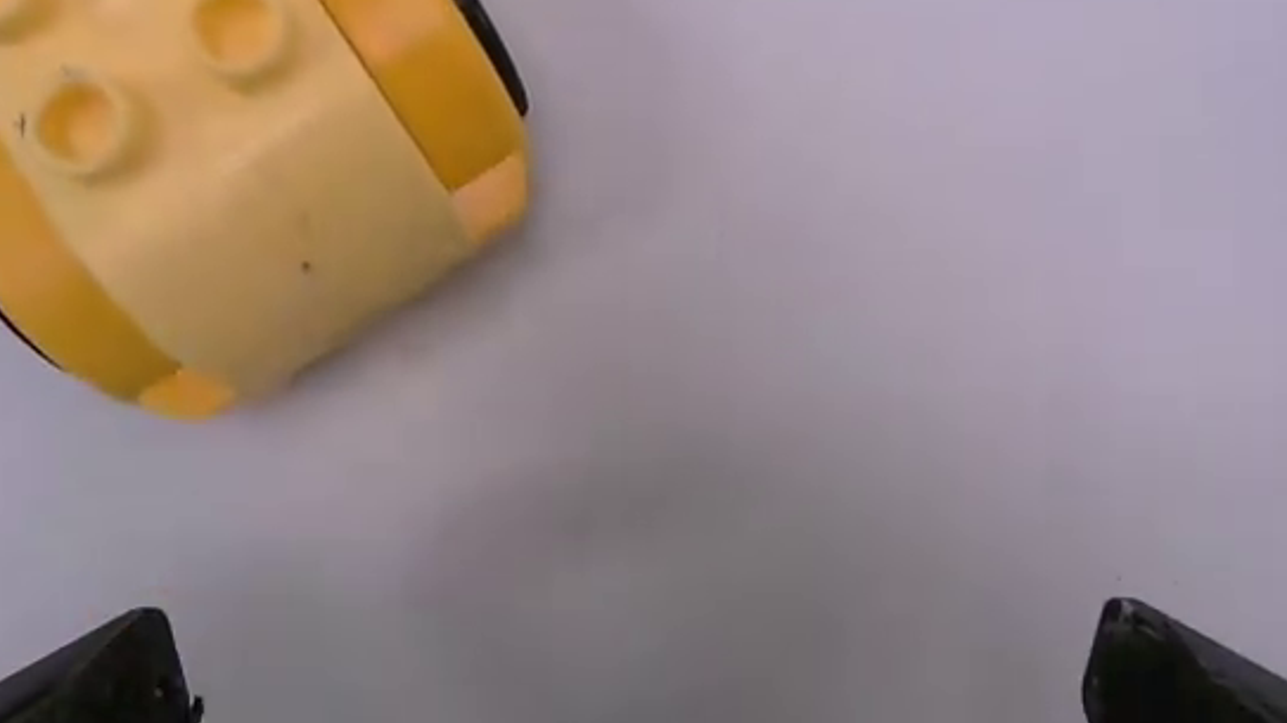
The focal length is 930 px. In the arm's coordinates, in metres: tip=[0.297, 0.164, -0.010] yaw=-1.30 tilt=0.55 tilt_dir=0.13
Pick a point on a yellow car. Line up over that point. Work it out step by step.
Yellow car: pixel (231, 91)
Spot straight below the gripper: (620, 597)
Offset right in the image ≈ -0.038 m
Offset up in the image ≈ 0.056 m
Image right, in the arm's axes = (cos(yaw), sin(yaw)) = (cos(-1.30), sin(-1.30)) = (0.267, -0.964)
Image up, in the arm's axes = (-sin(yaw), cos(yaw)) = (0.964, 0.267)
Move = offset right · image right + offset up · image up = -0.038 · (0.267, -0.964) + 0.056 · (0.964, 0.267) = (0.044, 0.052) m
Target = tip + move = (0.297, 0.164) + (0.044, 0.052) = (0.341, 0.216) m
Distance to move = √(0.044² + 0.052²) = 0.068 m
Lined up already (within 0.02 m)? 0.068 ≥ 0.02, so no
